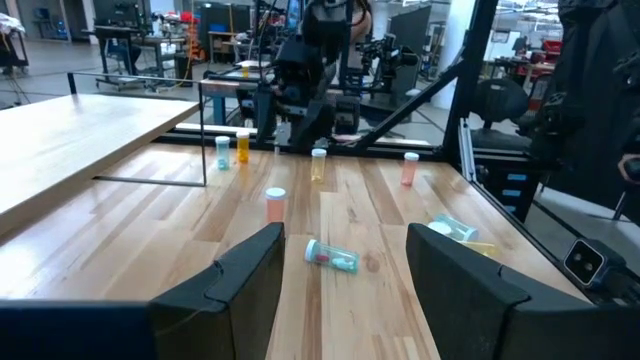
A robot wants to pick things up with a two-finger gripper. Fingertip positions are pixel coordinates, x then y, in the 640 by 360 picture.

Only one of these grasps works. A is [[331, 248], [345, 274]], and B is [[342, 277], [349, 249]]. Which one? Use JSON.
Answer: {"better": "B", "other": "slips"}

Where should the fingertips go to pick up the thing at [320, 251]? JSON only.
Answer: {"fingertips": [[298, 254], [365, 261]]}

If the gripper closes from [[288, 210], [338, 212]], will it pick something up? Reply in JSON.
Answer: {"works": false, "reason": "finger_hits_object"}

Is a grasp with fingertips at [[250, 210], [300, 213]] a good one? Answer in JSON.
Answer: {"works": true}

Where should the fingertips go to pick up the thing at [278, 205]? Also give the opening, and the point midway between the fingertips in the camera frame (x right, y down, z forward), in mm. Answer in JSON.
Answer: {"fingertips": [[252, 211], [298, 210]], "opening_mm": 63, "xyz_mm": [-65, 40, 452]}

